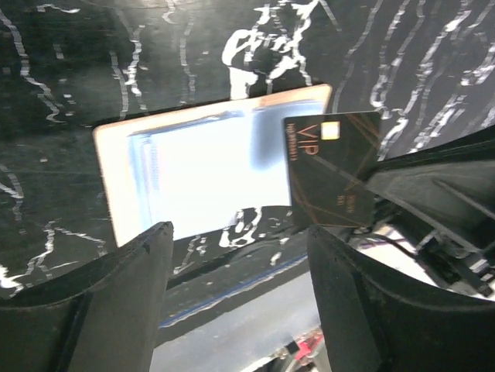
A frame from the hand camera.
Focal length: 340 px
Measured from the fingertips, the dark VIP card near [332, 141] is 8.2 cm away.
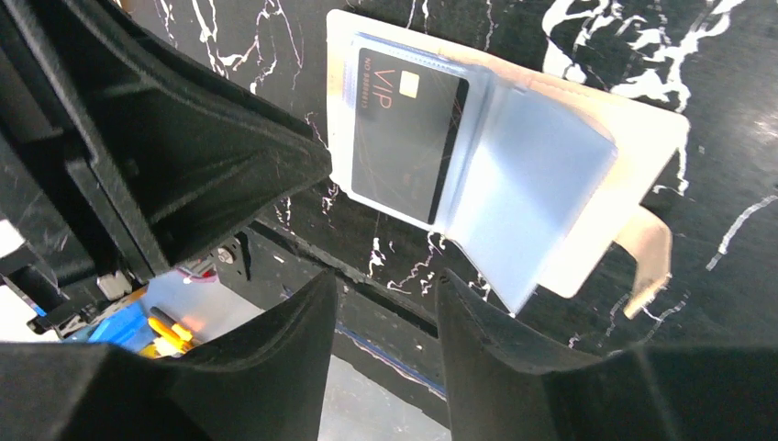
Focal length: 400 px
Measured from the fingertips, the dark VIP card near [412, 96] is 8.5 cm away.
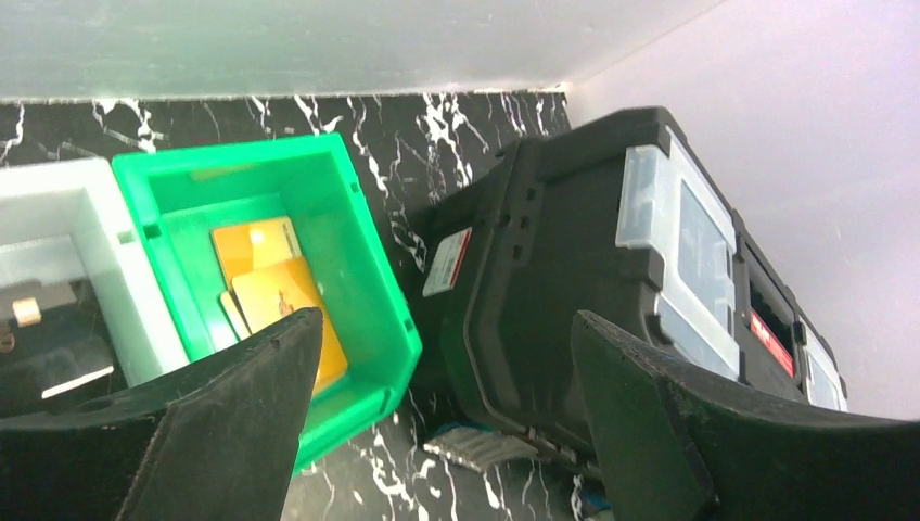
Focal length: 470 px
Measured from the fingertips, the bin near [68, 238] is 22.2 cm away.
